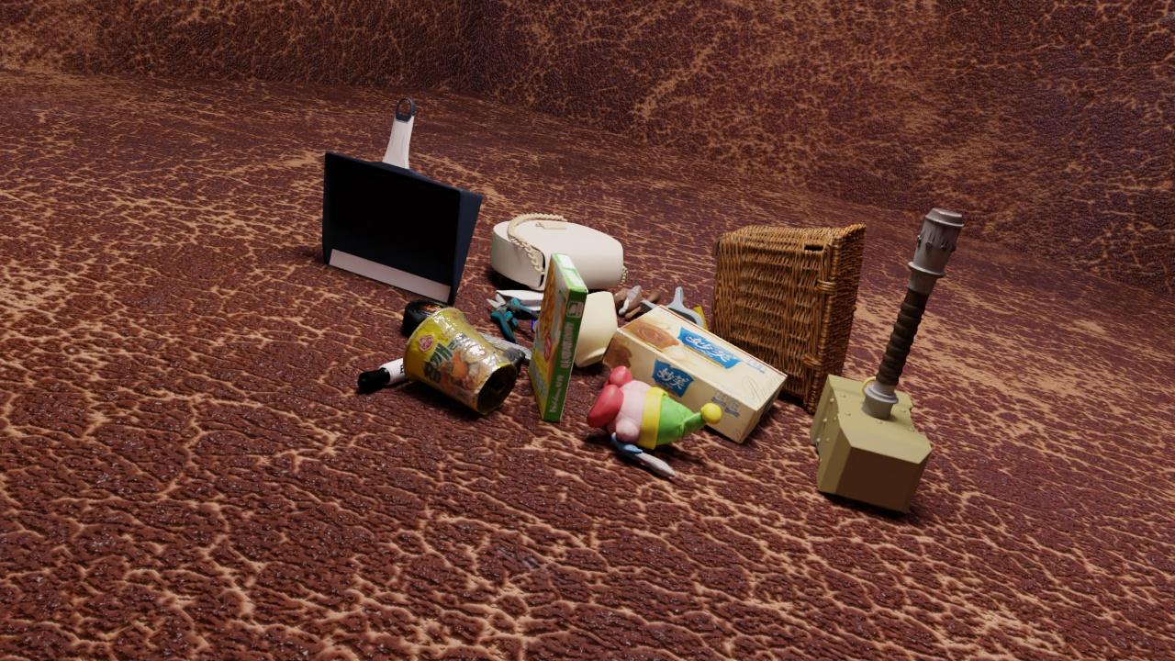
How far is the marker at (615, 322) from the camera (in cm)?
125.3
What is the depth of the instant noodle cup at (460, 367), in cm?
98.3
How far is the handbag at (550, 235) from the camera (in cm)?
141.8
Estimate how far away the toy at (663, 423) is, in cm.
95.8
